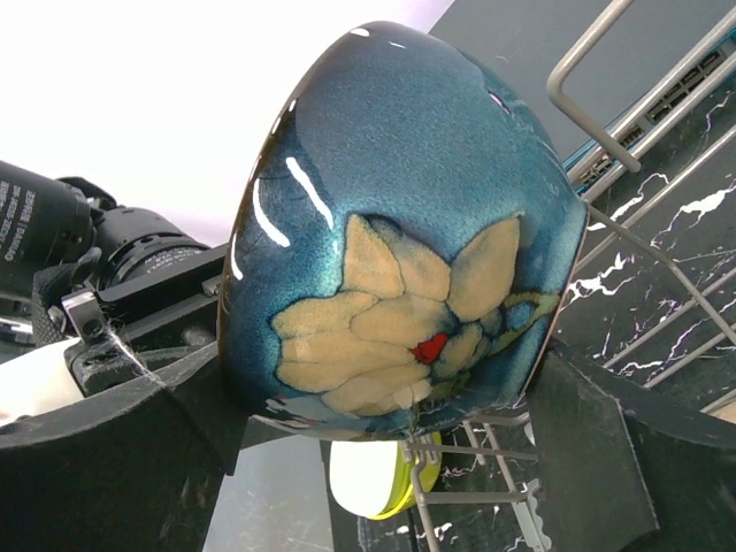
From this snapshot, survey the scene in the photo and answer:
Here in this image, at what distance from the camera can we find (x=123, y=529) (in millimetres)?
81

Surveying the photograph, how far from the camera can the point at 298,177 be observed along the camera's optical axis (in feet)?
0.31

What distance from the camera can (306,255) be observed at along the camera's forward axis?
0.09 m

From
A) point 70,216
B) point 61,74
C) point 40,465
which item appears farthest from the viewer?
point 61,74

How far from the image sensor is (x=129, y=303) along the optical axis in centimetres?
18.6

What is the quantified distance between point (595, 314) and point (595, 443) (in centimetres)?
30.6

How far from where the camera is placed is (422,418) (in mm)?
116

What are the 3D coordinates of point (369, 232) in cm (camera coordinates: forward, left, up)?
(9.2, -0.1, 0.8)

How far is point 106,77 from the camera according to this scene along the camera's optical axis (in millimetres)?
609

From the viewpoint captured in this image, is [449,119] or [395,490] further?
[395,490]

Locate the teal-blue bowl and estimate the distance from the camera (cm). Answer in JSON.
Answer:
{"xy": [386, 207], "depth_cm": 9.2}

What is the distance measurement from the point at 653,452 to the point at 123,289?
17.8cm

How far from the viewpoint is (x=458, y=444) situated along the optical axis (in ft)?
1.44

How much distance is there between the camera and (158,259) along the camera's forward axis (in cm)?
22.6

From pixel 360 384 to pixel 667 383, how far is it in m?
0.29

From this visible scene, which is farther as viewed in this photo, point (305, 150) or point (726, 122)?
point (726, 122)

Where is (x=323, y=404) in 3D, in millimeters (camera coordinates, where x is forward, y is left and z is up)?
(110, 9, -28)

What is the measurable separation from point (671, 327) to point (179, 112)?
608mm
